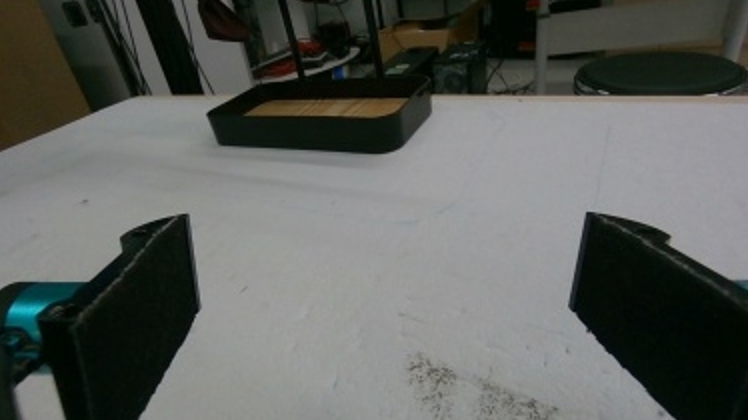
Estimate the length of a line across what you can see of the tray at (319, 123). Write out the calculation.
Physical size ≈ 19.9 cm
Edges: (211, 121), (428, 113)
Size in the image = √((428 - 211)² + (121 - 113)²) = 217 px
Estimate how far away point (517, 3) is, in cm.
251.0
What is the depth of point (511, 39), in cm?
261.9
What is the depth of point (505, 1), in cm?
252.1
